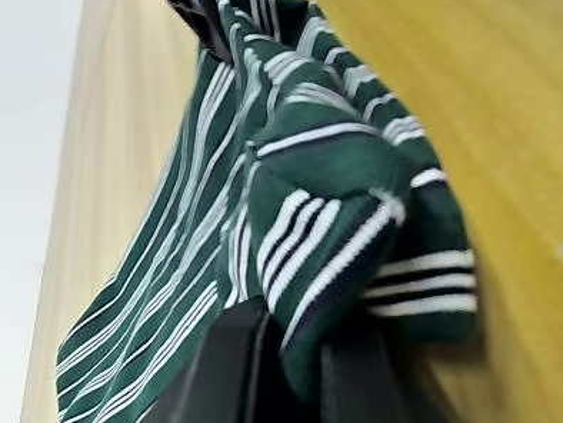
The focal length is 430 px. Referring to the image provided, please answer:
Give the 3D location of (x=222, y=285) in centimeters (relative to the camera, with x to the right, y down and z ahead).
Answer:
(-2.0, 2.4, 14.0)

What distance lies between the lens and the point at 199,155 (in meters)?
0.202

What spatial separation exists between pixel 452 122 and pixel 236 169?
0.091 metres

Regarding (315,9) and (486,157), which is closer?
(486,157)

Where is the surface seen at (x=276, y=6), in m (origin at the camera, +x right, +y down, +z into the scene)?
(-0.002, -0.074, 0.169)

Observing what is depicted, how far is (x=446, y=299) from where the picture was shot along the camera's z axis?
0.078 m

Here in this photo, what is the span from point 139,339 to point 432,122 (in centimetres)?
16.3

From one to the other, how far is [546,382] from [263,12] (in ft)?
0.495

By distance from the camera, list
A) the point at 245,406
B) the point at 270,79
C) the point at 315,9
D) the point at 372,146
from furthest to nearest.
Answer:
the point at 315,9, the point at 270,79, the point at 372,146, the point at 245,406

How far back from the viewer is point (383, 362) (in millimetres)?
65

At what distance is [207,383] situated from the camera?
0.061m

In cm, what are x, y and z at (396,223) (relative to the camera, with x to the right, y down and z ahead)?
(1.9, 0.2, 7.2)

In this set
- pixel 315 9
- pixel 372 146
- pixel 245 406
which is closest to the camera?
pixel 245 406

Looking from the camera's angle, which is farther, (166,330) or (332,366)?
(166,330)

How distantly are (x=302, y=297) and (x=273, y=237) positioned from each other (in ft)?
0.049

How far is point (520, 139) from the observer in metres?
0.092

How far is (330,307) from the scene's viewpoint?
6.9 centimetres

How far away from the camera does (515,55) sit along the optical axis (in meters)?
0.101

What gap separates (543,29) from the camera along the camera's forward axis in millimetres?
98

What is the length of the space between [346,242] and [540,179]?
0.044 meters

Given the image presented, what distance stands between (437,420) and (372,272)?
0.024m

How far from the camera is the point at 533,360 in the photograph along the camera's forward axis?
7.6cm

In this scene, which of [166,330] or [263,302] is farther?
[166,330]
